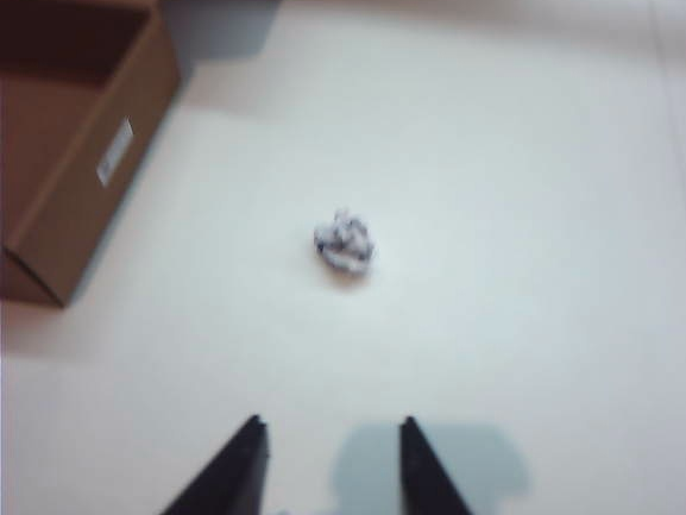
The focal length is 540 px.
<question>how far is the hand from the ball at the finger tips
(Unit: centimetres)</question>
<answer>21.2</answer>
